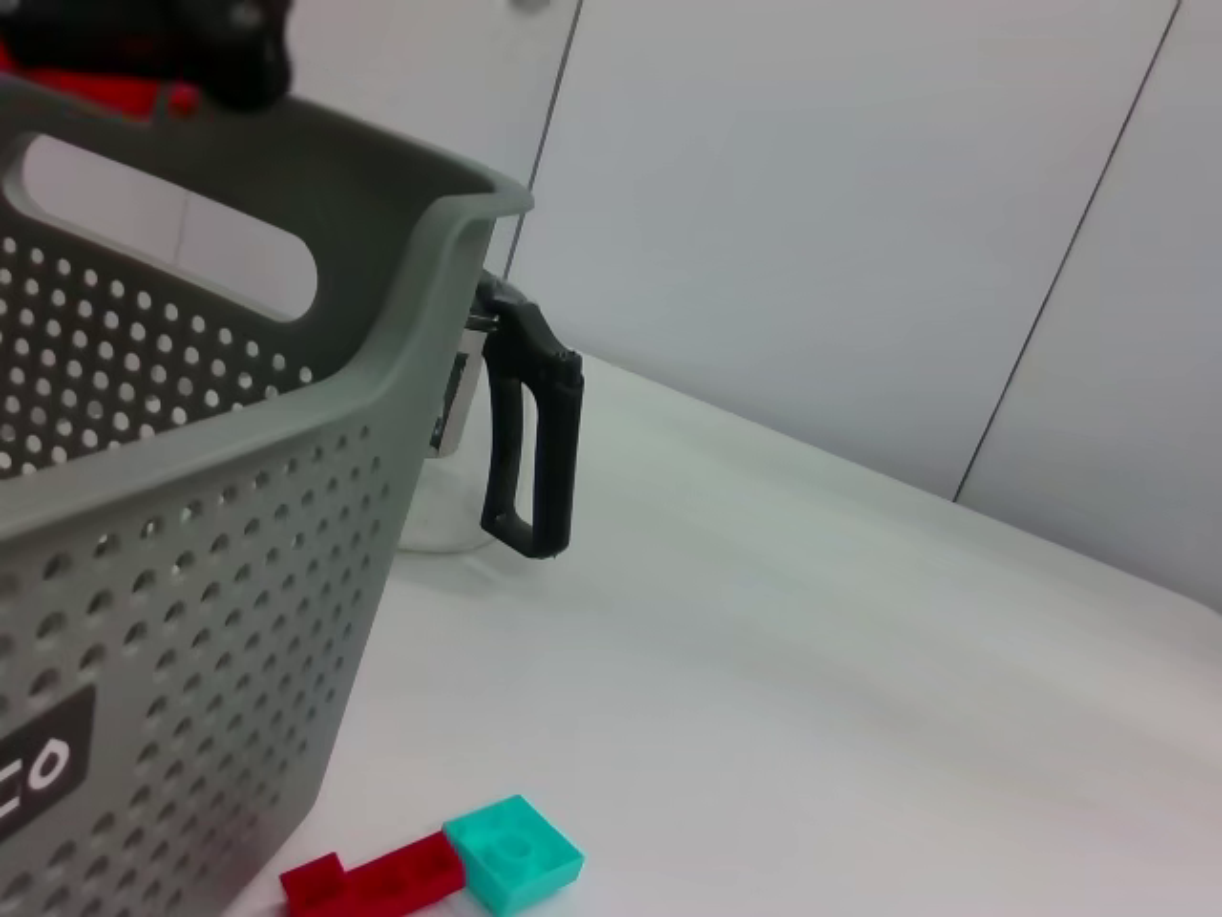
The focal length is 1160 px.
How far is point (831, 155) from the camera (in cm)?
82.1
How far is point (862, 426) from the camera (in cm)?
86.9
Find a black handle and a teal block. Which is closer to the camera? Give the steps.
Black handle: at (524, 354), depth ≈ 48.3 cm
Teal block: at (520, 860), depth ≈ 34.3 cm
Compare the depths: 34.3 < 48.3
Closer: teal block
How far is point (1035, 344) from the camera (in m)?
0.817
